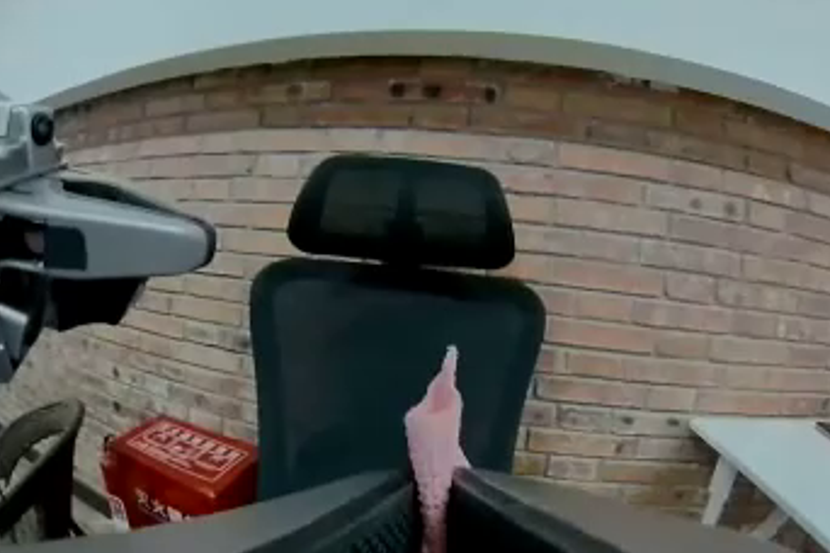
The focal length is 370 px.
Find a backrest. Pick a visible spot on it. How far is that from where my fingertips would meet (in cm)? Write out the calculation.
Where the fingertips would meet: at (410, 456), depth ≈ 10.7 cm
Backrest: at (348, 340), depth ≈ 66.6 cm
Forward = object depth − fingertip depth = 66.6 − 10.7 = 55.9 cm
Right of the fingertips ≈ -15.1 cm
Down from the fingertips ≈ 5.2 cm
Straight-line distance = √(forward² + right² + down²) = √(55.9² + (-15.1)² + 5.2²) = 58.1 cm
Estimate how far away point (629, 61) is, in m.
0.605
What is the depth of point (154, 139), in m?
0.876
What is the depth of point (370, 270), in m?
0.690
